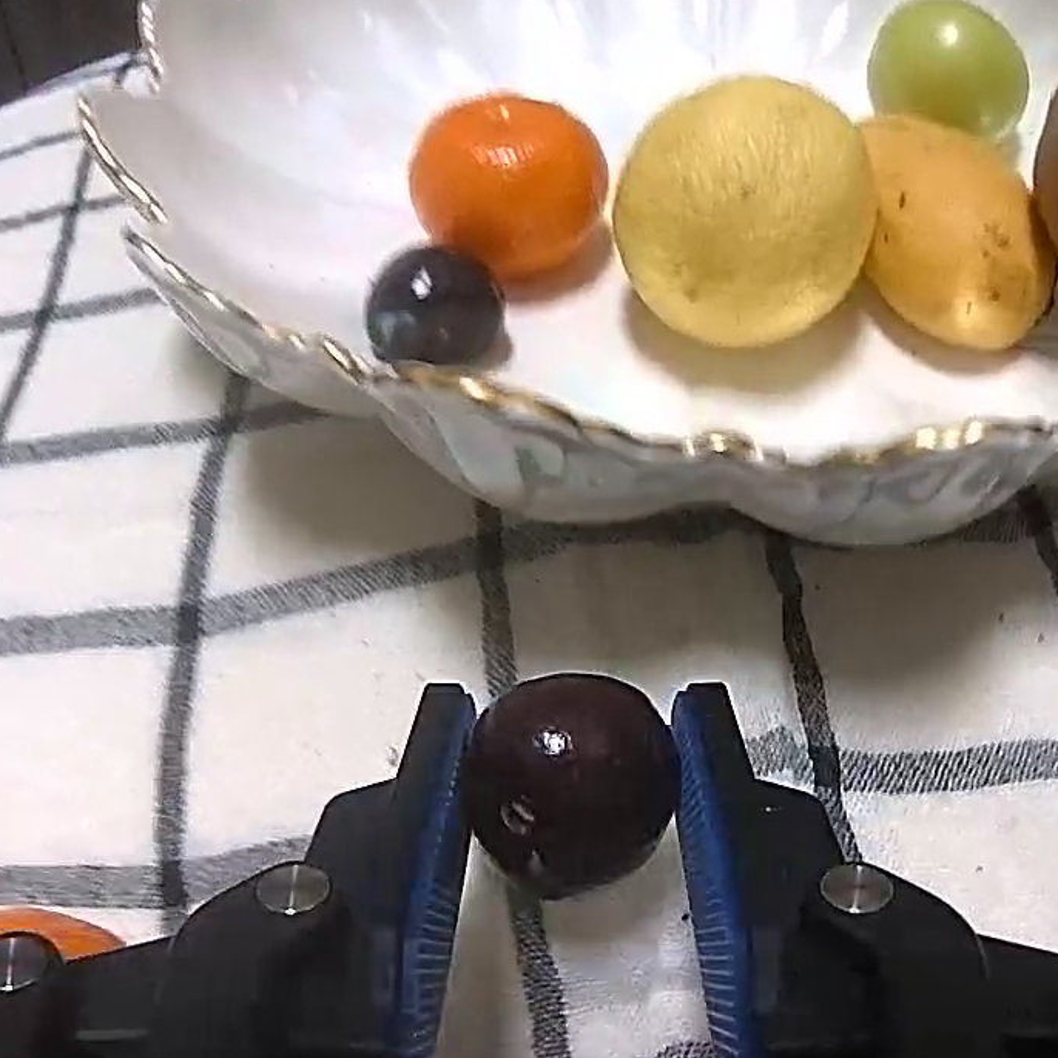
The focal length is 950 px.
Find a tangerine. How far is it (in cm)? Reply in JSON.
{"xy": [509, 178], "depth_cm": 19.9}
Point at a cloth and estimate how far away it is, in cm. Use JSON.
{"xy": [13, 603], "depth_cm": 17.2}
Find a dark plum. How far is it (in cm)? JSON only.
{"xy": [569, 770], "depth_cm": 10.3}
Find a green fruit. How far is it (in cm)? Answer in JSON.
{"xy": [938, 60], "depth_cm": 22.7}
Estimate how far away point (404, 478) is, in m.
0.195
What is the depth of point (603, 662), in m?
0.167
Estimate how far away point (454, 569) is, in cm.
18.0
